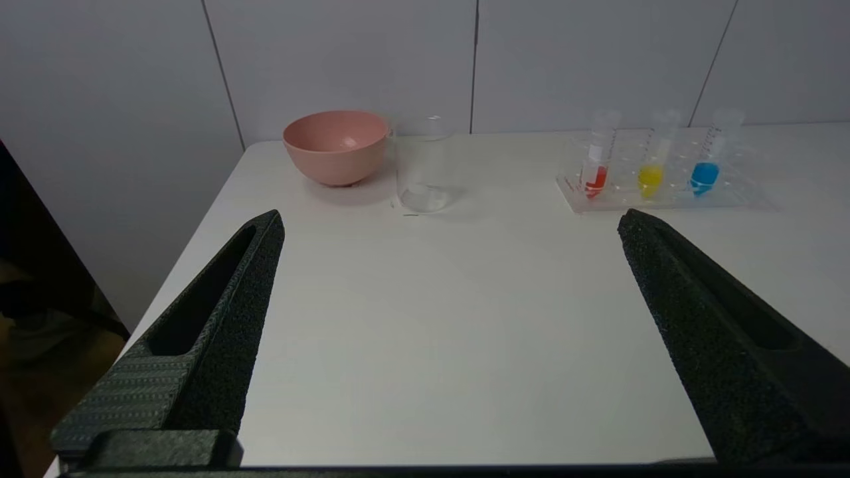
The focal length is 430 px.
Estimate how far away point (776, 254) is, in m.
0.480
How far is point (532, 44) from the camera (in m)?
0.665
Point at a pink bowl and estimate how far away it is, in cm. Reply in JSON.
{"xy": [335, 140], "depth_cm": 66.1}
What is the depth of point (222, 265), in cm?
9.4
